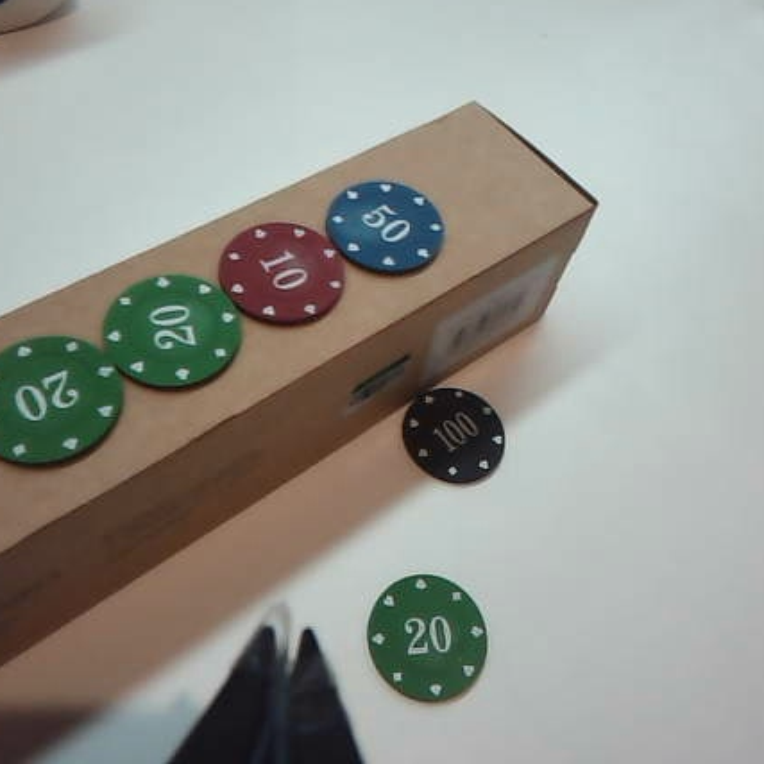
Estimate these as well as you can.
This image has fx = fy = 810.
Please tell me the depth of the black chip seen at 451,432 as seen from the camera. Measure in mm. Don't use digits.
Three hundred three millimetres
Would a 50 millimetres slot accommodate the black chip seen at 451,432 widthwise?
Yes
